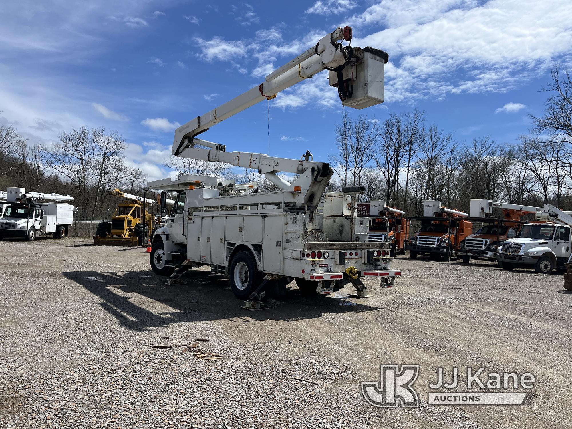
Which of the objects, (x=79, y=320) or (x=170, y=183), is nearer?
(x=79, y=320)

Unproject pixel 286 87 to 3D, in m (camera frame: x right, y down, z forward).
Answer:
(0.00, -2.74, 8.45)

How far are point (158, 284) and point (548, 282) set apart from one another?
536 inches

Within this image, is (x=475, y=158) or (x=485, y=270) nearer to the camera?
(x=485, y=270)

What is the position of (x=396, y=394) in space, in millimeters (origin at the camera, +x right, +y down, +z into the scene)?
(1190, 1936, 4219)

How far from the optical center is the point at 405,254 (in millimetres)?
27766

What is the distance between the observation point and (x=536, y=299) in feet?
34.1

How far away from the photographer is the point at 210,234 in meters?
10.1

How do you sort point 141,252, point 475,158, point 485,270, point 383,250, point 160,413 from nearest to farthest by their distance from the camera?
point 160,413 → point 383,250 → point 485,270 → point 141,252 → point 475,158

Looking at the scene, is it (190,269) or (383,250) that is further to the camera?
(190,269)

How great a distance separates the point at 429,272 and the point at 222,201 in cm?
1007

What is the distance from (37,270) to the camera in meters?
12.5

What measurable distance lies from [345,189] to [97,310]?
566 cm

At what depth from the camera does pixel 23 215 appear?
86.5 ft

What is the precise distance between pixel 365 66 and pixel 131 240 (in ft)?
71.3

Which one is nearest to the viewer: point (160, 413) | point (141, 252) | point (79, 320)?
point (160, 413)

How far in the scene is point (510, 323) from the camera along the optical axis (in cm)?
753

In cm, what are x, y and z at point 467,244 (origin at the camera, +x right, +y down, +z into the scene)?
(1003, 165, 2162)

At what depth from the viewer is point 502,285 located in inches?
508

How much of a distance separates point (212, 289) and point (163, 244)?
286cm

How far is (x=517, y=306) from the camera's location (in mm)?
9305

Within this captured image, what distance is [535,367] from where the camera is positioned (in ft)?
16.7

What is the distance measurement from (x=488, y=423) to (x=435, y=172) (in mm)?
40033
